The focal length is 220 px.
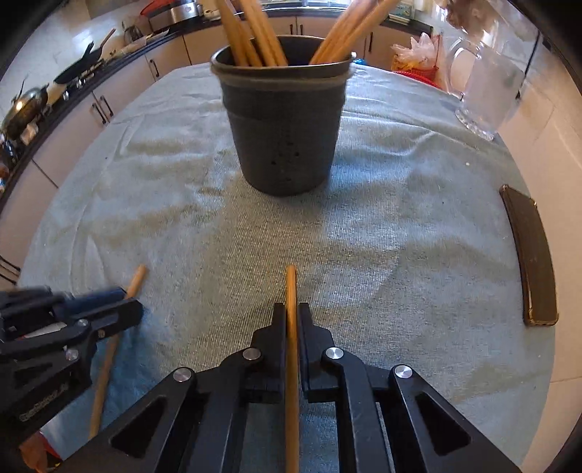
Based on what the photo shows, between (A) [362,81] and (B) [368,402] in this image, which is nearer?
(B) [368,402]

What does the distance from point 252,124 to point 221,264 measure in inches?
3.51

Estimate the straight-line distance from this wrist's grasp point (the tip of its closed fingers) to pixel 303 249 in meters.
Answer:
0.04

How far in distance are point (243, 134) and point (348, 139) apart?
0.12 m

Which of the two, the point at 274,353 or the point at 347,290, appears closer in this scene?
the point at 274,353

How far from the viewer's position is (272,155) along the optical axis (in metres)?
0.13

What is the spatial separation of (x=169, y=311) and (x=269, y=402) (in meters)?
0.10

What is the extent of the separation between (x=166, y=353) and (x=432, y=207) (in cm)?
22.7

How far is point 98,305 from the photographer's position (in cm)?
10.1

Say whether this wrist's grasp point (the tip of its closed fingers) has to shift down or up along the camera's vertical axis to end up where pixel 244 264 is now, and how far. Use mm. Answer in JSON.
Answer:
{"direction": "up", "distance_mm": 28}

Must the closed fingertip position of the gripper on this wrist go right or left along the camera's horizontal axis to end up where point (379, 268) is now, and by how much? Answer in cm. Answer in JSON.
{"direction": "right", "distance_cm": 5.9}

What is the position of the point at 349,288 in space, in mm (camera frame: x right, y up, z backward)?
(39, -23, -133)

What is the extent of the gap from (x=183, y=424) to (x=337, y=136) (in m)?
0.17

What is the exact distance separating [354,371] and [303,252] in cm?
8.9

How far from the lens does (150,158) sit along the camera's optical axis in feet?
0.65

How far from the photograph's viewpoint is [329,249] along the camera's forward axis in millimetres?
144

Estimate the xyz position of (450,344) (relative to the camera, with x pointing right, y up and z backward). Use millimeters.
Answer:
(111, -63, -111)

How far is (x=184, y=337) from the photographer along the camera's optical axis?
0.403 ft

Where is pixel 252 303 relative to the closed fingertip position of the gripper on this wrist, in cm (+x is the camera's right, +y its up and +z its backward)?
(-2.2, 0.5, -0.2)

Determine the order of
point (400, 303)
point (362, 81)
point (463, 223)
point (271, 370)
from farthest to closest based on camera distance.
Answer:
point (362, 81), point (463, 223), point (400, 303), point (271, 370)

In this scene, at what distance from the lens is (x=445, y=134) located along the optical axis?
198 mm

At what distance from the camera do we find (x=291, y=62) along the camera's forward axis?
11.2 cm

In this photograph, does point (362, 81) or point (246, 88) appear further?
point (362, 81)

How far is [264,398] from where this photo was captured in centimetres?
6.5

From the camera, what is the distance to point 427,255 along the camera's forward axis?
0.455ft

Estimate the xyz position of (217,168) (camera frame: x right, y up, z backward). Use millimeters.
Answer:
(-61, 73, -180)

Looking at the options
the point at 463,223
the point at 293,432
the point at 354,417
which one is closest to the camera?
the point at 354,417
